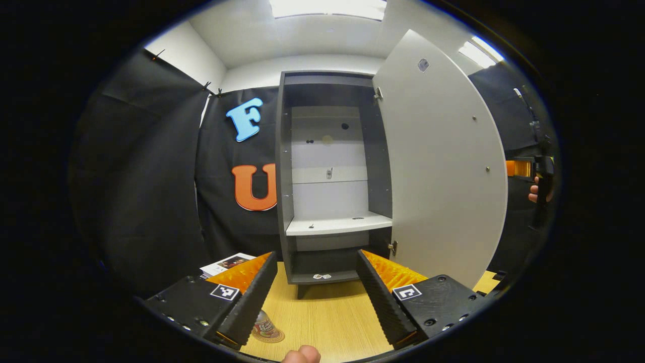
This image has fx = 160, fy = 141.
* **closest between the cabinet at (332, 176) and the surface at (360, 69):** The cabinet at (332, 176)
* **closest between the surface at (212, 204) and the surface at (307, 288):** The surface at (307, 288)
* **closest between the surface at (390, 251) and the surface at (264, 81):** The surface at (390, 251)
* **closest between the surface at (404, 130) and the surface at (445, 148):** The surface at (445, 148)
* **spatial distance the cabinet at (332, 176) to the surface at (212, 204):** 27.6 inches
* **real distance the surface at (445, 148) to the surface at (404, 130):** 6.3 inches
